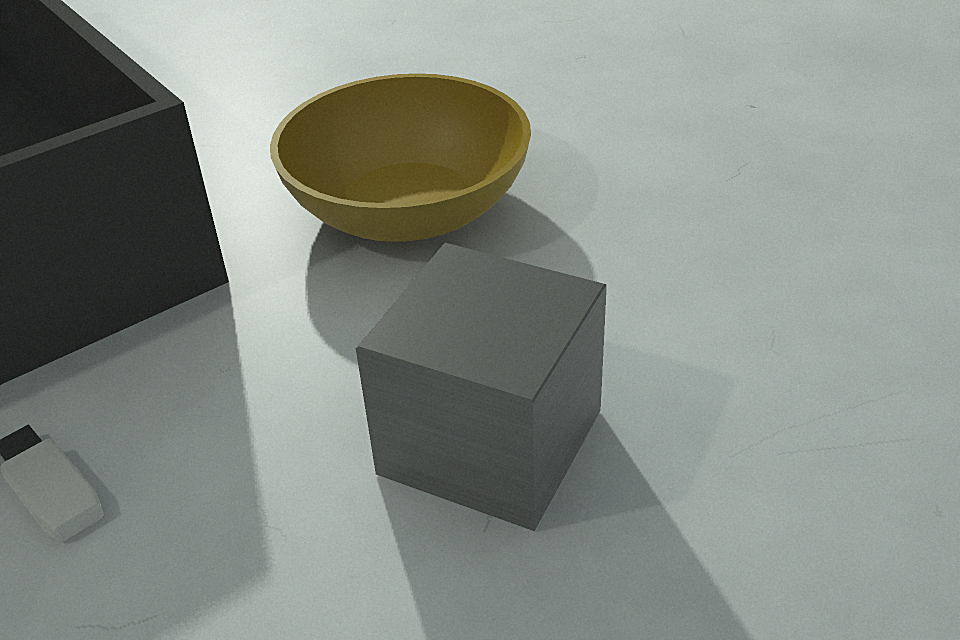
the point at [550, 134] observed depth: 46.0 cm
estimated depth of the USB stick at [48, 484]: 30.3 cm
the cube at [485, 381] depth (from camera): 26.5 cm
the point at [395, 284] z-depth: 38.2 cm
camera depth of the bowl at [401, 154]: 44.0 cm
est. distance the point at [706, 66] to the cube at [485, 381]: 29.6 cm
